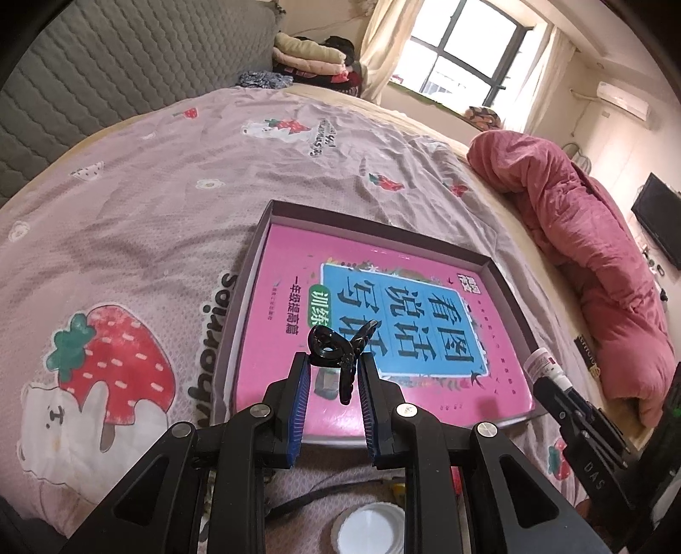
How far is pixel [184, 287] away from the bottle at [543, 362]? Approx. 29.8 centimetres
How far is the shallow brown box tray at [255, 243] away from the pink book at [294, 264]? Approx. 4.4 centimetres
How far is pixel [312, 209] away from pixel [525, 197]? Approx. 85.6 centimetres
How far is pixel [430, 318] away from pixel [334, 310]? Approx. 9.8 centimetres
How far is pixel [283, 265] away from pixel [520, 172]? Approx. 85.8 centimetres
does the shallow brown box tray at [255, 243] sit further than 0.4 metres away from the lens No
